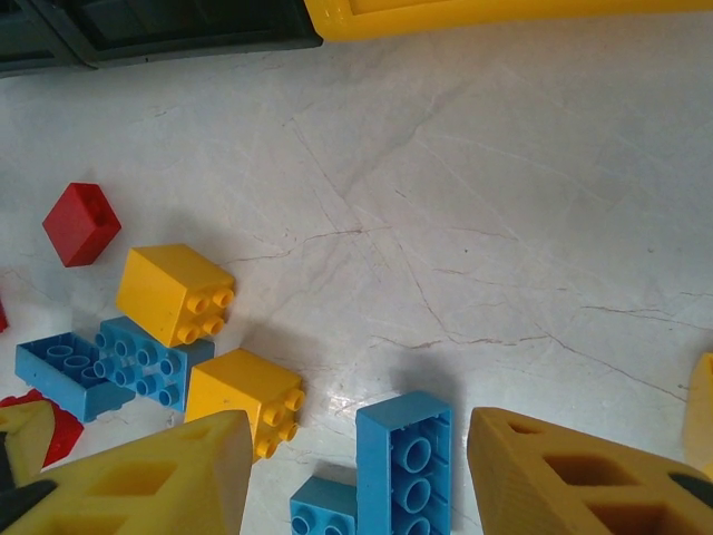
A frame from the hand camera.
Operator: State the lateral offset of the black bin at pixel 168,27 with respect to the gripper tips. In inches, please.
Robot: 2.9 to the left
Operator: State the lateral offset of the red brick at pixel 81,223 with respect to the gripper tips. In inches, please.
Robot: 5.8 to the left
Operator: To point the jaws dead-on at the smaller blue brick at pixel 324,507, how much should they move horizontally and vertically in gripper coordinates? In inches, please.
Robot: 0.5 to the left, 3.9 down
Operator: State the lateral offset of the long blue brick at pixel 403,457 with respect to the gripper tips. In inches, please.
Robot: 0.7 to the right
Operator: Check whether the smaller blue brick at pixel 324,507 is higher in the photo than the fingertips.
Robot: no
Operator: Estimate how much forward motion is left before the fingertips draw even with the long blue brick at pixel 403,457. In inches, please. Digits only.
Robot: 1.6
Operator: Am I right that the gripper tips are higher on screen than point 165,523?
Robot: yes
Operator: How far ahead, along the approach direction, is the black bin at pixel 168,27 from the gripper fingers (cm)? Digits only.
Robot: 12.4
